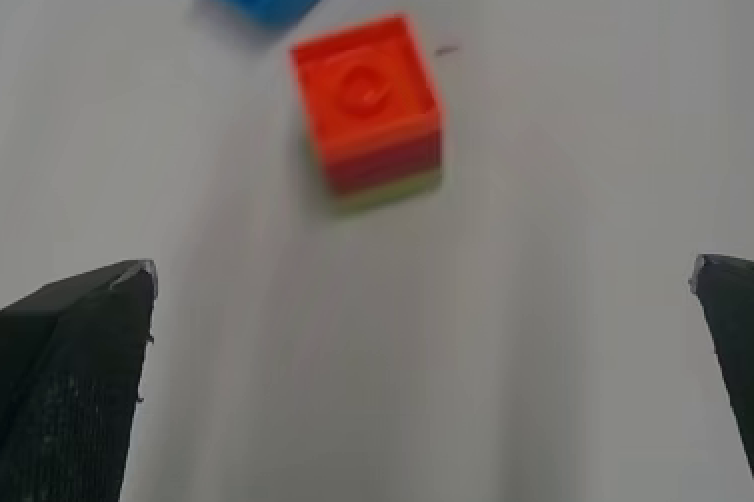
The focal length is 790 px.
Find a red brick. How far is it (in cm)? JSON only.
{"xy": [367, 101], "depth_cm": 18.3}
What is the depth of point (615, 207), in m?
0.208
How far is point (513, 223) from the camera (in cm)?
21.0
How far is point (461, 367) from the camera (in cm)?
19.6
